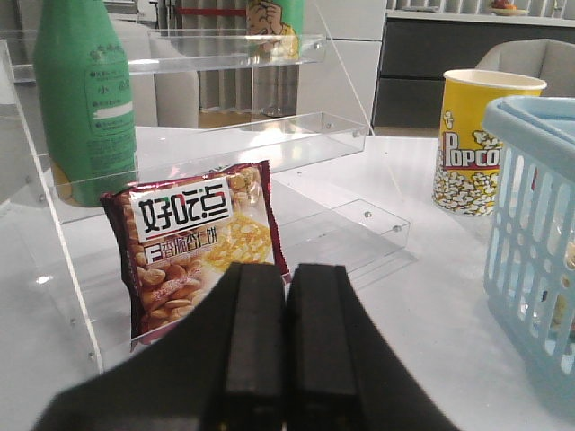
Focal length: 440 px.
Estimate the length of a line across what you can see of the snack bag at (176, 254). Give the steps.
Physical size ≈ 13.7 cm
Edges: (122, 267), (276, 231)
Apparent size = √((276 - 122)² + (267 - 231)²) = 158 px
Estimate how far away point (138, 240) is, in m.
0.32
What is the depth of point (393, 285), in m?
0.45
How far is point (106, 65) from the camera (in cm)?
31.8
